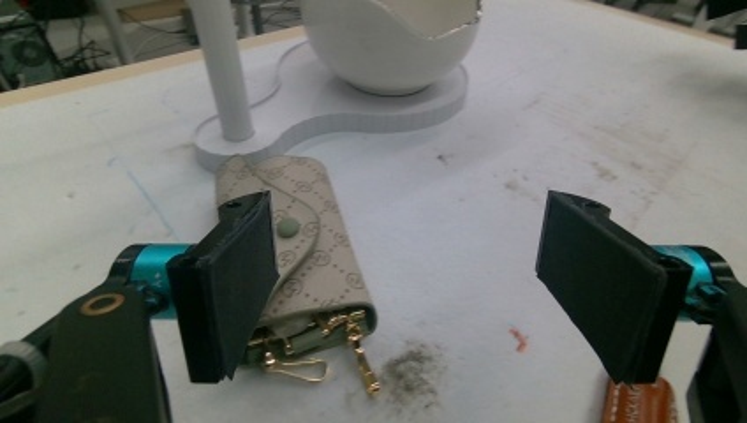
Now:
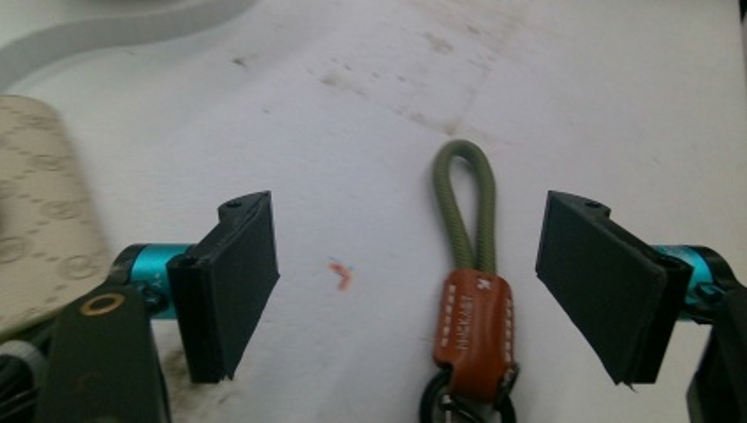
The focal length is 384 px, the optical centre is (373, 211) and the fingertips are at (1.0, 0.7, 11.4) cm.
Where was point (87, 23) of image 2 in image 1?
[345, 115]
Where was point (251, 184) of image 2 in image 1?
[449, 253]
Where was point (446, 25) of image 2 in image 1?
[611, 157]
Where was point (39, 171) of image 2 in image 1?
[329, 212]
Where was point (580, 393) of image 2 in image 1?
out of view
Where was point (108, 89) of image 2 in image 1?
[350, 161]
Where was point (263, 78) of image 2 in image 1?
[458, 174]
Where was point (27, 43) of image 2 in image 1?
[308, 122]
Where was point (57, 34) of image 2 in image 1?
[326, 119]
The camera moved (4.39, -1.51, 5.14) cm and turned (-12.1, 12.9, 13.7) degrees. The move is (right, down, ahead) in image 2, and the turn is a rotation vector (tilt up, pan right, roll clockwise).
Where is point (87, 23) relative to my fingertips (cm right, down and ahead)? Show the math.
Match in image 1: (345, 115)
Lens distortion: small
Corrected for the turn = (345, 115) rotated by (12.1, -12.9, -13.7) degrees = (213, 37)
Disparity in x = 213 - 87 = 126 px
Pixels from centre = 213 - 373 = -160 px
Depth = (focal length * move right - pixels from centre * move ahead) / disparity = (384 * 4.39 - (-160) * 5.14) / 126 = (1685.76 - (-822.4)) / 126 = 2508.16 / 126 = 19.9 cm
Right of the camera ~ -15.0 cm
Down from the camera ~ -9.9 cm
Offset = (right, down, depth) - fingertips = (-15.0, -9.9, 19.9) - (1.0, 0.7, 11.4) = (-16.0, -10.6, 8.5) cm
Between the fingers? no
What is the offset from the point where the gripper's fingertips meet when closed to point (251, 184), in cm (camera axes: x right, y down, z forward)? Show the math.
Match in image 1: (449, 253)
Lens distortion: small
Corrected for the turn = (449, 253) rotated by (12.1, -12.9, -13.7) degrees = (360, 163)
Disparity in x = 360 - 251 = 109 px
Pixels from centre = 360 - 373 = -13 px
Depth = (focal length * move right - pixels from centre * move ahead) / disparity = (384 * 4.39 - (-13) * 5.14) / 109 = (1685.76 - (-66.82)) / 109 = 1752.58 / 109 = 16.1 cm
Right of the camera = (x - centre x) * depth / focal length = (251 - 373) * 16.1 / 384 = -5.1 cm
Down from the camera = (y - centre y) * depth / focal length = (184 - 211) * 16.1 / 384 = -1.1 cm
Offset = (right, down, depth) - fingertips = (-5.1, -1.1, 16.1) - (1.0, 0.7, 11.4) = (-6.1, -1.8, 4.7) cm
Between the fingers? no
